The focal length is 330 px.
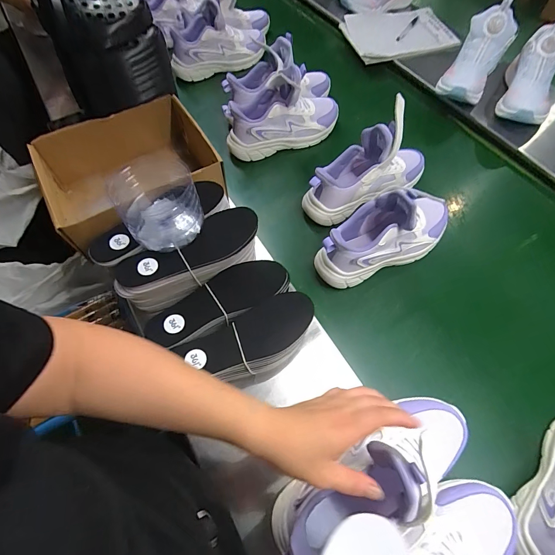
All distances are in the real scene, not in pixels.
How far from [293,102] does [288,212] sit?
21.6 centimetres

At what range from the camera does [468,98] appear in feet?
2.285

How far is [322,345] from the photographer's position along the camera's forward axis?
47.1 centimetres

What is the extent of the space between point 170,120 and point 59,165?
24.5cm

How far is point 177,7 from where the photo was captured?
77.4cm

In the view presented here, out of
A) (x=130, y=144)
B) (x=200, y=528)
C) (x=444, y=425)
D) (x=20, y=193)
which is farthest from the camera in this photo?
(x=20, y=193)

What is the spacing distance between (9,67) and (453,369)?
1.252 meters

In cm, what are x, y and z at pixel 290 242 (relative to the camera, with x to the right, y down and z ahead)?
(2.4, -6.3, 60.3)

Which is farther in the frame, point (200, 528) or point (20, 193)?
point (20, 193)

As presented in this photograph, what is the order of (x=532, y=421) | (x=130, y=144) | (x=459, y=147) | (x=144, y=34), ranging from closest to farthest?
(x=532, y=421)
(x=144, y=34)
(x=130, y=144)
(x=459, y=147)

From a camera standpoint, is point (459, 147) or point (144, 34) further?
point (459, 147)

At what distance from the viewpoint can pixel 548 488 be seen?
0.380 meters

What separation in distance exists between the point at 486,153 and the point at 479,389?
0.493 metres

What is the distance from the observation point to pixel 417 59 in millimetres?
837

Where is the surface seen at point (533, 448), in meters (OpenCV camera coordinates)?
(0.339, 0.227, 0.441)

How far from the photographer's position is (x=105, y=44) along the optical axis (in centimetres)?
54.8

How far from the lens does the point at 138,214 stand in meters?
0.483

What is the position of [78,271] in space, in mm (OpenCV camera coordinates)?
(-598, -17, 996)

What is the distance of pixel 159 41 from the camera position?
22.65 inches

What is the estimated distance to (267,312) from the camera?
459mm

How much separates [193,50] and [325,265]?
60.2 cm

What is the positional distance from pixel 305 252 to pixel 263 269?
13.0cm

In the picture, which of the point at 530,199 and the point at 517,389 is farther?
the point at 530,199
